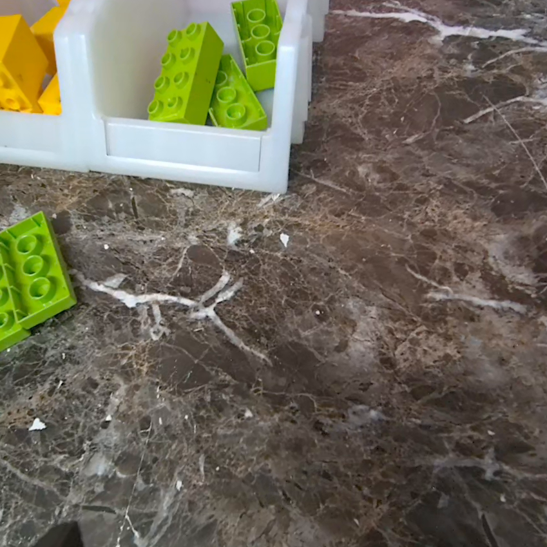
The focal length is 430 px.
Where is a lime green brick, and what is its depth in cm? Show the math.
Location: (29, 250)
Edges: (10, 277), (64, 261)
Size in pixels = √((64 − 10)² + (277 − 261)²) = 56 px
True size ≈ 3.2 cm
Distance = focal length × true size ÷ size in pixels = 430 × 3.2 ÷ 56 = 24.6 cm
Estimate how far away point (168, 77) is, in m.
0.27
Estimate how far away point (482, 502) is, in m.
0.19
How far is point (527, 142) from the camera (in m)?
0.26
